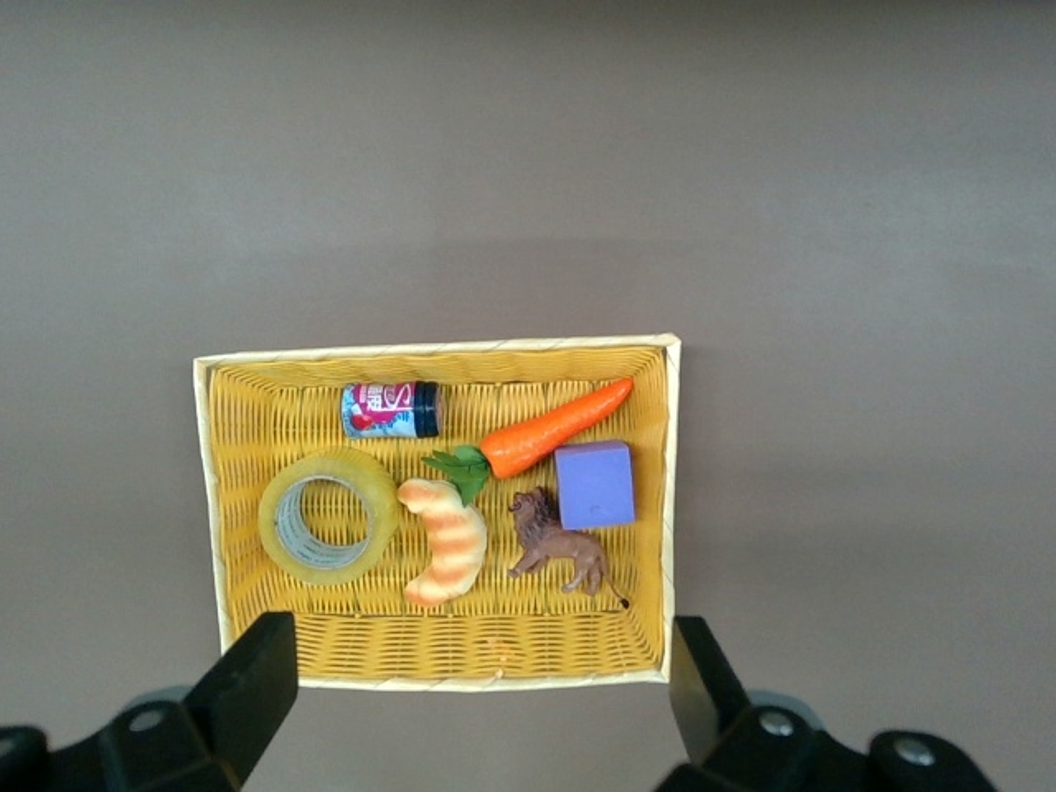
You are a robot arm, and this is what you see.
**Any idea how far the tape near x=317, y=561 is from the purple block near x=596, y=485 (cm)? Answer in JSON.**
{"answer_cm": 24.8}

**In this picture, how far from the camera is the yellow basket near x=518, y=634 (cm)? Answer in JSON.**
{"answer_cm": 57.2}

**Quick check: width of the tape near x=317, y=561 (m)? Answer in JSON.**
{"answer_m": 0.116}

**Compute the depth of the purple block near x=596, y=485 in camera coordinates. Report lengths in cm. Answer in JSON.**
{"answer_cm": 51.7}

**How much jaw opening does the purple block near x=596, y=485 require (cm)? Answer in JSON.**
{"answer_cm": 5.9}

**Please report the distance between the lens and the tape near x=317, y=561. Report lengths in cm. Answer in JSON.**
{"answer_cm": 54.8}

